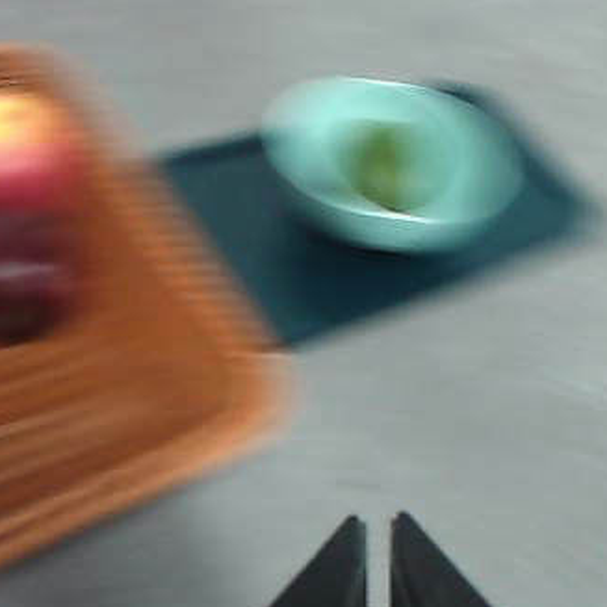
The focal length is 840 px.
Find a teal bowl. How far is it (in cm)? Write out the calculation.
Location: (466, 164)
Endpoints: (268, 152), (520, 182)
Size in the image = √((520 − 268)² + (182 − 152)²) = 254 px
Physical size ≈ 17.1 cm
Distance from the camera = focal length × physical size / size in the image = 840 × 17.1 / 254 = 56.6 cm
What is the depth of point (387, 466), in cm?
42.4
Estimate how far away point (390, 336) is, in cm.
47.7
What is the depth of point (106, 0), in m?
0.62
